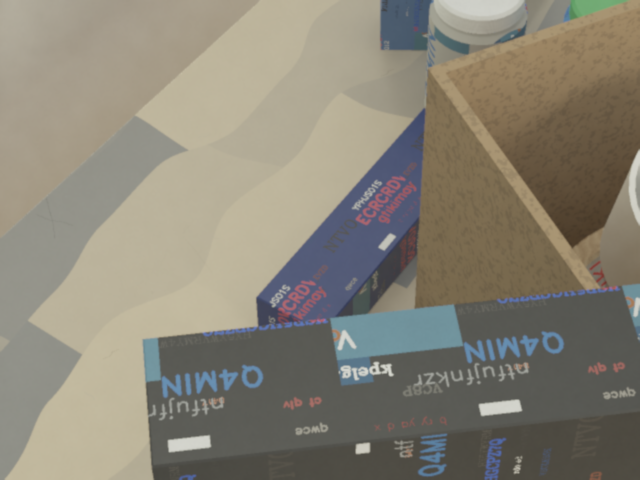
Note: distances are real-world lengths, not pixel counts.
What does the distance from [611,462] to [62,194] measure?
1.749 ft

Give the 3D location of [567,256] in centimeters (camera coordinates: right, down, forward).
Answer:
(11.1, 0.7, 71.4)

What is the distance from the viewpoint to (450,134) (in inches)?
31.21

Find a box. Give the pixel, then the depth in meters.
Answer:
(355, 242), 0.960 meters

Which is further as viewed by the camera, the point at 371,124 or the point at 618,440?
the point at 371,124

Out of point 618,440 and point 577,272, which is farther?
point 577,272

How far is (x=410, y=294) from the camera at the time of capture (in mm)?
979

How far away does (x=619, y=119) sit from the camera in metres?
0.882

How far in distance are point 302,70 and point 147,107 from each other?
11.0 cm

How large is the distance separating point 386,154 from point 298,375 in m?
0.444

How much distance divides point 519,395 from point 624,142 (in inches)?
14.28

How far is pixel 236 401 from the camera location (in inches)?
22.44

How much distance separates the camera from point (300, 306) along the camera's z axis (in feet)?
3.052

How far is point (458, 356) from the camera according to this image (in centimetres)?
58.1

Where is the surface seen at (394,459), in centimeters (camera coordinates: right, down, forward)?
(2.7, 7.8, 57.0)

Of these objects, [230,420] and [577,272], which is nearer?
[230,420]

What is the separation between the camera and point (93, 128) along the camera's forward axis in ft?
3.972

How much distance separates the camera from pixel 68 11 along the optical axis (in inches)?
43.89
